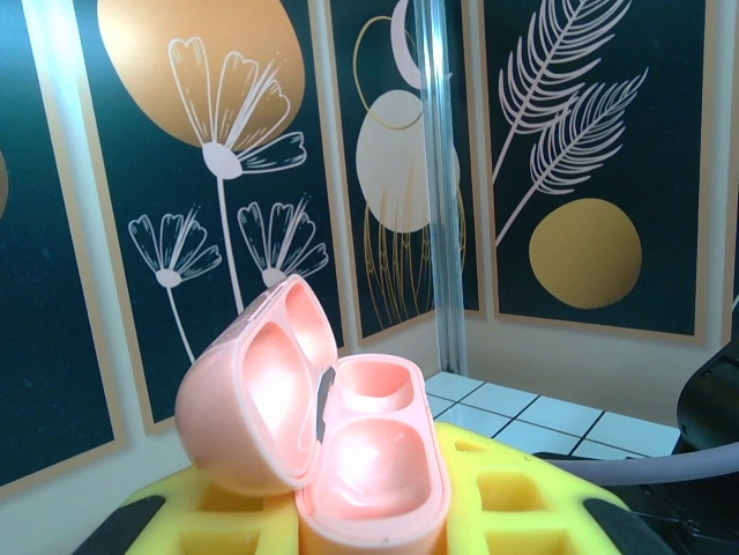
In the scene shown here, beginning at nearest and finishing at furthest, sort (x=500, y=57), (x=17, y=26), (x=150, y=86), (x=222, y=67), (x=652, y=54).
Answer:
(x=17, y=26) → (x=150, y=86) → (x=222, y=67) → (x=652, y=54) → (x=500, y=57)

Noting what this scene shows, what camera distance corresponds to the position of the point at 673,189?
637 mm

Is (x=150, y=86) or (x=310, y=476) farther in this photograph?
(x=150, y=86)

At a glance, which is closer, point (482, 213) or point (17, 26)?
point (17, 26)

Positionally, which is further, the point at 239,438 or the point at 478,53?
the point at 478,53

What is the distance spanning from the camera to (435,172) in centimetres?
87.4

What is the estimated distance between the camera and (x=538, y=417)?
68.1 cm

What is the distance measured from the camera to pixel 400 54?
802 mm

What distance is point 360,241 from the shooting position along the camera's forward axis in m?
0.76

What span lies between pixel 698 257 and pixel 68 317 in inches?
31.12

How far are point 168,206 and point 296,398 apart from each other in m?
0.52

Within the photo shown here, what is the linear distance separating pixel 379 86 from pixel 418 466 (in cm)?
78.6

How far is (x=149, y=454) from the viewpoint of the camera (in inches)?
20.80

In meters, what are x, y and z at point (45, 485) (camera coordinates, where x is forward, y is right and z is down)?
(0.456, -0.324, 0.206)

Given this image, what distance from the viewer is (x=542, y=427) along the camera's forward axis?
655 millimetres

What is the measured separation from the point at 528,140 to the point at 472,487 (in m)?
0.79

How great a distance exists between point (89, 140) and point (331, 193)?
335 mm

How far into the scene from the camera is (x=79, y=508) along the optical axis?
0.48 meters

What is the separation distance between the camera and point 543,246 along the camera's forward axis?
2.575 ft

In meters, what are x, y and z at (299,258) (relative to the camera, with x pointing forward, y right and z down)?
(0.670, -0.099, -0.032)

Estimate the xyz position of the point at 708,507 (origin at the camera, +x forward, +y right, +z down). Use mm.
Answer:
(185, 139, 92)

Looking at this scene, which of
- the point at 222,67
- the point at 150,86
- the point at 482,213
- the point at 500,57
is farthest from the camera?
the point at 482,213

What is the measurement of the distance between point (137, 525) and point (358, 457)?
3.2 cm
